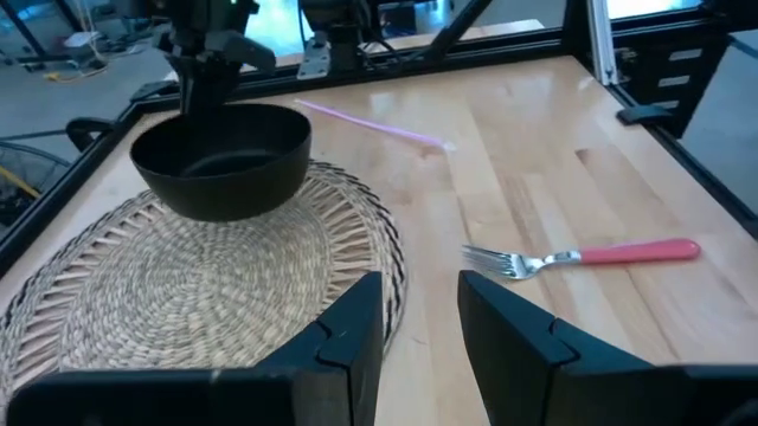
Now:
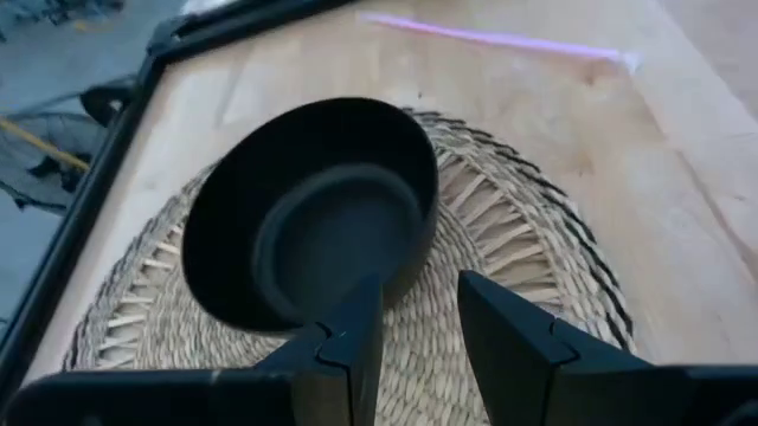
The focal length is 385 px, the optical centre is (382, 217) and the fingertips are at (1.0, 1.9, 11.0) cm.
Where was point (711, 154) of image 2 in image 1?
[473, 200]
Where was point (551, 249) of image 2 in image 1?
[373, 241]
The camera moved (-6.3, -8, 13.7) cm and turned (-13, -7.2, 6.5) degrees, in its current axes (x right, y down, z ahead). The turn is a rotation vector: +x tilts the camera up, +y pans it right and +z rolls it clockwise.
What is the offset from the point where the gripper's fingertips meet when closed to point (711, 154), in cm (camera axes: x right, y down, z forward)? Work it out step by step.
Same point in image 1: (473, 200)
Lens distortion: small
Without the rotation = (473, 200) rotated by (13, 7.2, -6.5) degrees = (523, 93)
Shift in x = 523 - 711 = -188 px
Pixels from centre = 523 - 382 = 141 px
Depth = (focal length * move right - pixels from centre * move ahead) / shift = (385 * (-6.3) - 141 * 13.7) / (-188) = (-2425.5 - 1931.7) / (-188) = -4357.2 / (-188) = 23.2 cm
Right of the camera: about 20.1 cm
Down from the camera: about -3.9 cm
From the fingertips = (right, down, depth) - fingertips = (20.1, -3.9, 23.2) - (1.0, 1.9, 11.0) = (19.1, -5.8, 12.2) cm
Would closing now pinch that exact spot? no
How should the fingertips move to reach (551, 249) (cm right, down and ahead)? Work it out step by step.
Same point in image 1: (373, 241)
Lens distortion: small
Without the rotation = (373, 241) rotated by (13, 7.2, -6.5) degrees = (420, 151)
Shift in x = 420 - 551 = -131 px
Pixels from centre = 420 - 382 = 38 px
Depth = (focal length * move right - pixels from centre * move ahead) / shift = (385 * (-6.3) - 38 * 13.7) / (-131) = (-2425.5 - 520.6) / (-131) = -2946.1 / (-131) = 22.5 cm
Right of the camera = (x - centre x) * depth / focal length = (551 - 382) * 22.5 / 385 = 9.9 cm
Down from the camera = (y - centre y) * depth / focal length = (249 - 217) * 22.5 / 385 = 1.9 cm
From the fingertips = (right, down, depth) - fingertips = (9.9, 1.9, 22.5) - (1.0, 1.9, 11.0) = (8.9, 0.0, 11.5) cm
Would closing now pinch that exact spot? no
